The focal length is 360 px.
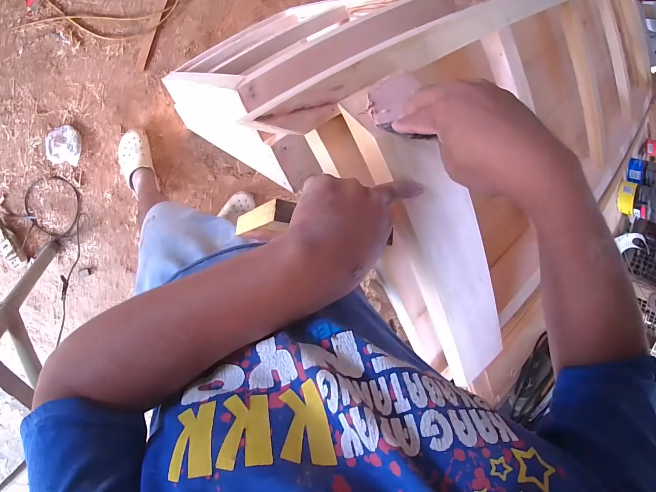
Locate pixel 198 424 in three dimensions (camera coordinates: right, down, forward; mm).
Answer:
(-79, 111, 189)

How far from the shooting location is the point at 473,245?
458mm

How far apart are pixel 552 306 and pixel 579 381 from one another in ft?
0.240

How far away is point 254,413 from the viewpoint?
198mm

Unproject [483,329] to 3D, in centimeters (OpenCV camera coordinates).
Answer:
(25.6, 13.7, 53.1)

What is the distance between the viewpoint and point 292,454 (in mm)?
170

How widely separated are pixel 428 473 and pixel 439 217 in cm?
31.0

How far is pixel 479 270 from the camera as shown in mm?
482

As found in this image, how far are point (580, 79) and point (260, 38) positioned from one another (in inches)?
36.77

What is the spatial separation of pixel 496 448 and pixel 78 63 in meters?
1.392

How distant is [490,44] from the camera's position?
479 millimetres

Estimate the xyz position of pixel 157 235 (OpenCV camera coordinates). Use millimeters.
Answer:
(-279, -16, 533)

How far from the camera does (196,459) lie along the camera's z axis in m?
0.163

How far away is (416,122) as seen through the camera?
0.291 metres

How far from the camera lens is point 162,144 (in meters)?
1.093

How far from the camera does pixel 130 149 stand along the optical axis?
0.997 metres

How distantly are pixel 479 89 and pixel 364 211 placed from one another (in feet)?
0.452
